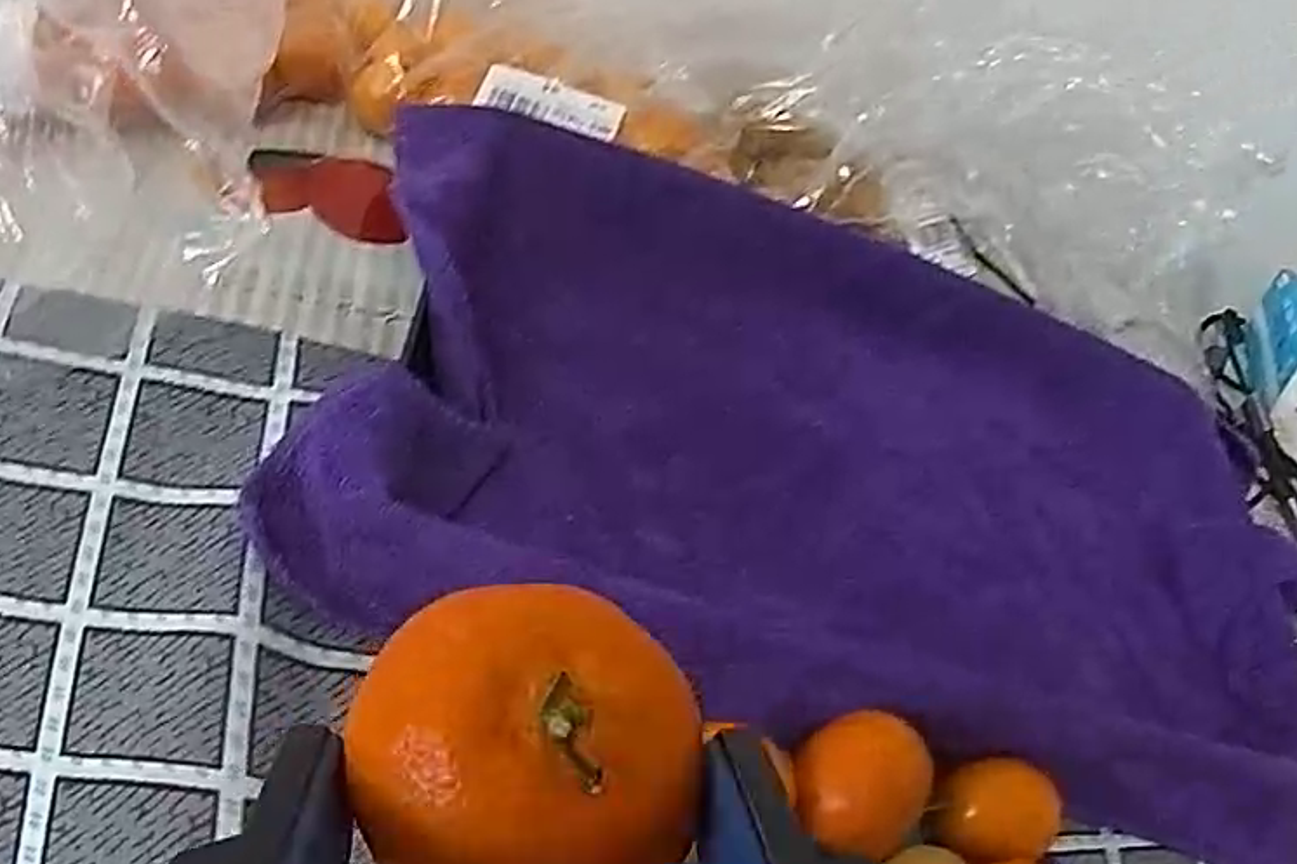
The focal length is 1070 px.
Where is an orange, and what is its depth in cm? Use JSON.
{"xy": [520, 762], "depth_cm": 10.2}
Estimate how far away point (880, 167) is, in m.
0.425
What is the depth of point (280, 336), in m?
0.309
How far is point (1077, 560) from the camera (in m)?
0.350
